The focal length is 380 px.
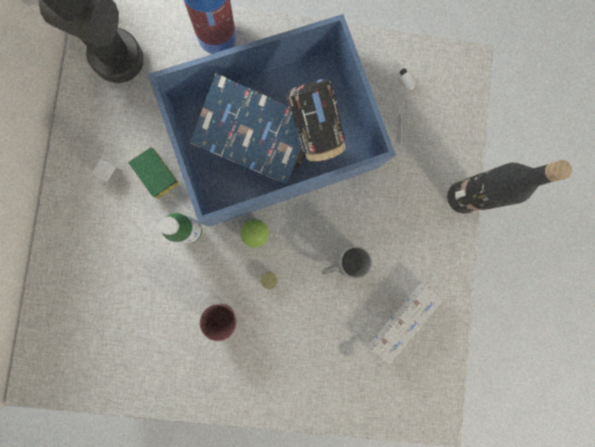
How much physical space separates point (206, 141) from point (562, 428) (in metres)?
1.860

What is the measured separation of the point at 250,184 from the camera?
33.20 inches

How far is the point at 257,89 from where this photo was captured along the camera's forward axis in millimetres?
859

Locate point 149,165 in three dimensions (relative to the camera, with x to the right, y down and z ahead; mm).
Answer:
(-309, -121, 800)

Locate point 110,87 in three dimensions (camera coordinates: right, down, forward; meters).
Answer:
(-0.410, -0.298, 0.841)

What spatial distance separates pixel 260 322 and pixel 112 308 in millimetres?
314

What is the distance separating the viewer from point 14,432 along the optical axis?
1474mm

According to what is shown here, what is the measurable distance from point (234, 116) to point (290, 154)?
0.430 ft

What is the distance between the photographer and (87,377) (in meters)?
0.796

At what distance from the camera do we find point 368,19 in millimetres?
1685

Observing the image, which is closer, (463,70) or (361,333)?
(361,333)

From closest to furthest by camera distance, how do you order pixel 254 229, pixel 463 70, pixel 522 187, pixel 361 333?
pixel 522 187 < pixel 254 229 < pixel 361 333 < pixel 463 70

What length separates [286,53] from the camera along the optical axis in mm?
817

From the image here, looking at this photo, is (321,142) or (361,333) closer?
(321,142)

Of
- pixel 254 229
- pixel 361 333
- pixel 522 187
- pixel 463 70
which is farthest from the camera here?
pixel 463 70

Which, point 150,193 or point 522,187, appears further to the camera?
point 150,193

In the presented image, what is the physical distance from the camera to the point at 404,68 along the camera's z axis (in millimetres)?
869

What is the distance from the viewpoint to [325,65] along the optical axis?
2.866 feet

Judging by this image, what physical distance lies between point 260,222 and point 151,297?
284mm

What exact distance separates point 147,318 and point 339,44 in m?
0.707

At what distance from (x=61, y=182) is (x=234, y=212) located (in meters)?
0.392

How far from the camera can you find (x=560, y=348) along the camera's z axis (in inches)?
64.50

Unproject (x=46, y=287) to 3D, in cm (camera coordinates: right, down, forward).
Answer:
(-52.6, 13.3, 80.3)
